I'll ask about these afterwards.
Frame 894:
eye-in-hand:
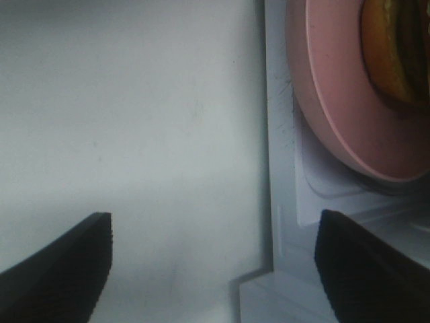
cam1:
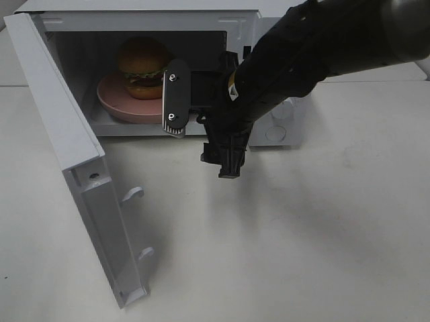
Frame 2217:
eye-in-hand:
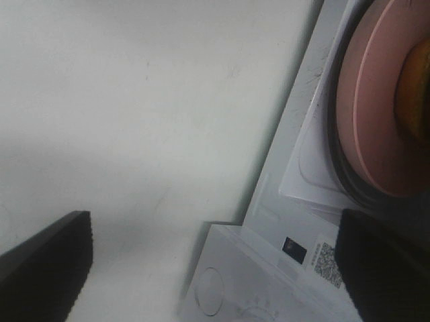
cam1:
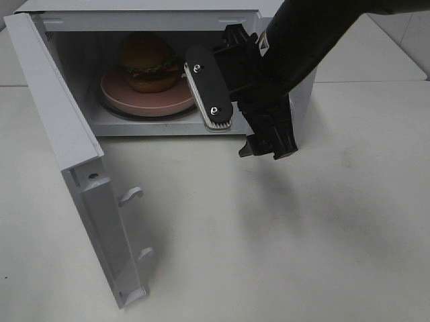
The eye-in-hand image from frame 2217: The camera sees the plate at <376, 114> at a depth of 31.4 cm.
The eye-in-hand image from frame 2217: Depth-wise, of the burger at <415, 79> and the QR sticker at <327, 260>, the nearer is the QR sticker.
